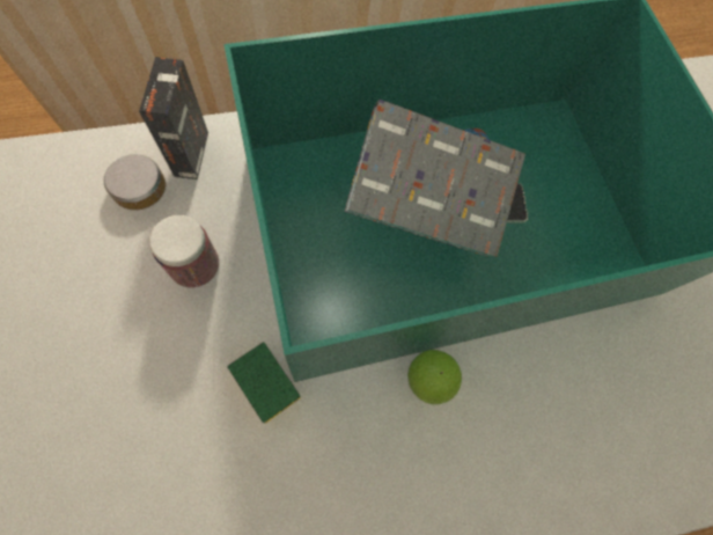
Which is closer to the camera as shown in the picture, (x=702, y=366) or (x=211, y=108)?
(x=702, y=366)

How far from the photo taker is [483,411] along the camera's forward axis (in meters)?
0.669

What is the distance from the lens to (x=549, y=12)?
66.3 centimetres

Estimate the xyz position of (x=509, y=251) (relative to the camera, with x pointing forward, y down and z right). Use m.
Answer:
(0.758, -0.025, 0.249)

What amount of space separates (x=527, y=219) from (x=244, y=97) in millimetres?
483

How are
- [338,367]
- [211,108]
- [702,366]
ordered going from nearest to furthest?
[338,367] < [702,366] < [211,108]

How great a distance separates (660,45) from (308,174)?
0.546 meters

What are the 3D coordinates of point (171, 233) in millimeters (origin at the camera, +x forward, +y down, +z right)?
(620, -45, -245)

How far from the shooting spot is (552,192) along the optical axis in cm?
80.4

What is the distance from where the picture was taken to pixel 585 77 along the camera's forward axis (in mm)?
817

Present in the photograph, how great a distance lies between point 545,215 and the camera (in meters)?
0.787

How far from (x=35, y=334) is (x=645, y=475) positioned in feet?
2.888

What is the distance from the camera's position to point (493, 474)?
640 millimetres

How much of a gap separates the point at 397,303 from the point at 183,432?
1.146 ft

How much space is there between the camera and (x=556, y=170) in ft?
2.694

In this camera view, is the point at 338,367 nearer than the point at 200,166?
Yes

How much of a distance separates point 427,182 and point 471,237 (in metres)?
0.100

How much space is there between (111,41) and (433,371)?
0.995 meters

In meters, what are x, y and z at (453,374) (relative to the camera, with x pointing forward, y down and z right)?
(0.619, 0.142, 0.128)

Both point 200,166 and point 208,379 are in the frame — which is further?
point 200,166

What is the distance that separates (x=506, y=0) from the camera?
1.157 metres

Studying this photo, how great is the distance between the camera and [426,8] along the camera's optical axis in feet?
3.706

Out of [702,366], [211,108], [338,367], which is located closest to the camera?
[338,367]
